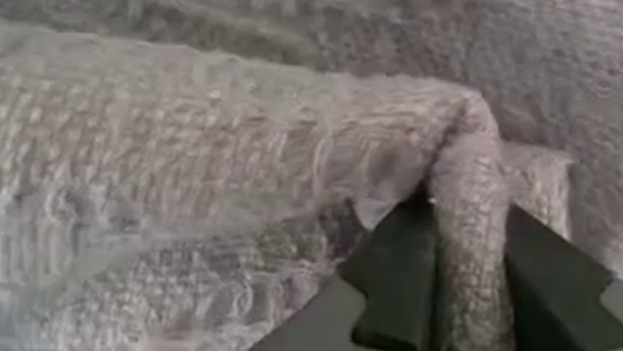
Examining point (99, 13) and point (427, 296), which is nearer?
point (427, 296)

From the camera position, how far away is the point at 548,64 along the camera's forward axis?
11.3 cm

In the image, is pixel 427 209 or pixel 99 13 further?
pixel 99 13

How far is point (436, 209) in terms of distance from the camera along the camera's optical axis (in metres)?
0.092

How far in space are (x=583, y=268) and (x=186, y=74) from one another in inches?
2.63

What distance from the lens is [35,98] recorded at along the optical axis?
10.7cm

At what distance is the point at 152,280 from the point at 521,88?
0.072 metres

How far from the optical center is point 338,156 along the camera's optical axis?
98 mm

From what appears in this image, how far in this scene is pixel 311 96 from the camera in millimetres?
101

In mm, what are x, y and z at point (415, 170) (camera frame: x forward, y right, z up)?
(96, 15, 1)

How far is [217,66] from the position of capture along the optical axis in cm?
10.9

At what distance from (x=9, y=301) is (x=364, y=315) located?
7.5 centimetres

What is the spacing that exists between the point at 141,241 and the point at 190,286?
0.037 feet

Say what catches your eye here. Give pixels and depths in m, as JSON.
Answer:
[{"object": "towel", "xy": [468, 180], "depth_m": 0.092}]

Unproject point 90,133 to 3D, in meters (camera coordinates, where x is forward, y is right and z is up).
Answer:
(0.105, -0.033, 0.007)

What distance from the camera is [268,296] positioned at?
0.111 metres

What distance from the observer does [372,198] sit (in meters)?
0.099
